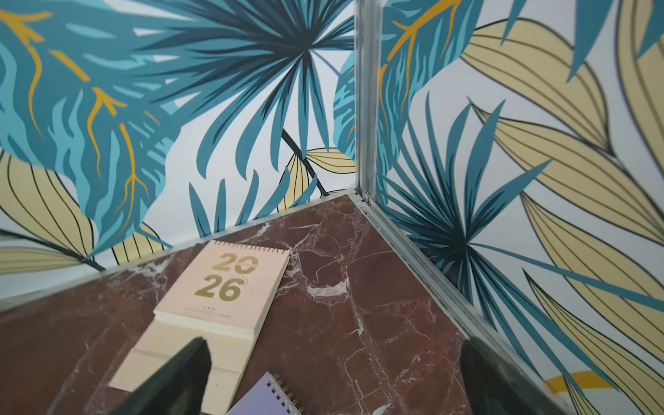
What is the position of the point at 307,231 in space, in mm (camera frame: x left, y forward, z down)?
(47, 486, 42)

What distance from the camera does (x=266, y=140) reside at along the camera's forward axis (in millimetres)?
478

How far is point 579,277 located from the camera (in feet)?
0.823

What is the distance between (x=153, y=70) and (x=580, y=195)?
1.720 feet

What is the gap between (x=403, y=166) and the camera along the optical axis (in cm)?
47.2

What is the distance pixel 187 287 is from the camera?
38.6 centimetres

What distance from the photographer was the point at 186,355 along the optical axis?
3.28 inches

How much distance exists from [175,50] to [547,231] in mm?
511

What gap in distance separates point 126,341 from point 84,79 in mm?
328

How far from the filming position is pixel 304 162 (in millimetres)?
532

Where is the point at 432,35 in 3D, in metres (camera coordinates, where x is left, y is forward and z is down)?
(-0.132, 0.331, -0.210)

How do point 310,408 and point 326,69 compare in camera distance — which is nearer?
point 310,408

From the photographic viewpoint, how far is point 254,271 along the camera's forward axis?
40.5 cm

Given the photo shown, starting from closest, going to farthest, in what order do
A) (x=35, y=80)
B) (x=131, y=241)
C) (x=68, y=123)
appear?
1. (x=35, y=80)
2. (x=68, y=123)
3. (x=131, y=241)

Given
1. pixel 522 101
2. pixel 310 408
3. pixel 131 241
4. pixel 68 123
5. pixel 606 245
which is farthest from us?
pixel 131 241

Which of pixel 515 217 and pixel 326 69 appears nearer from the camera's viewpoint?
pixel 515 217

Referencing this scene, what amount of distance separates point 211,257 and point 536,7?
0.497 meters

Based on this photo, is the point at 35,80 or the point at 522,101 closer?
the point at 522,101

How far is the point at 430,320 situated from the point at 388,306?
0.187 feet

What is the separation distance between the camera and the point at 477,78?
0.952ft

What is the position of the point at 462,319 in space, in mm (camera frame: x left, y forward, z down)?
(-184, 361, 147)

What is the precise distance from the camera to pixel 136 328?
1.190ft

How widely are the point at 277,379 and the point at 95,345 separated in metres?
0.259
